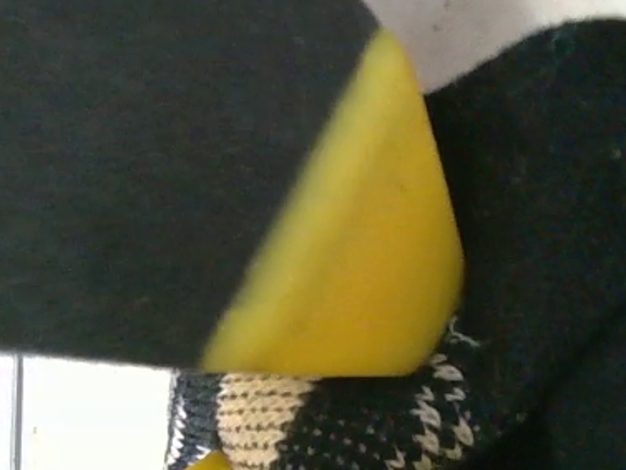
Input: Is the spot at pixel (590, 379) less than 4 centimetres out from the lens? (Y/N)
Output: N
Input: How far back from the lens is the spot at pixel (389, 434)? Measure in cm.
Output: 7.3
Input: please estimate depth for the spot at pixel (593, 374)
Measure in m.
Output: 0.085
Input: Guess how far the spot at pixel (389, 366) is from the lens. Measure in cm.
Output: 7.0
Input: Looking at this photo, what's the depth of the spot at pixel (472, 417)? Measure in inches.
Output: 3.1
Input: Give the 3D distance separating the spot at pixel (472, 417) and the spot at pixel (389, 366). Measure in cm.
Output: 1.5
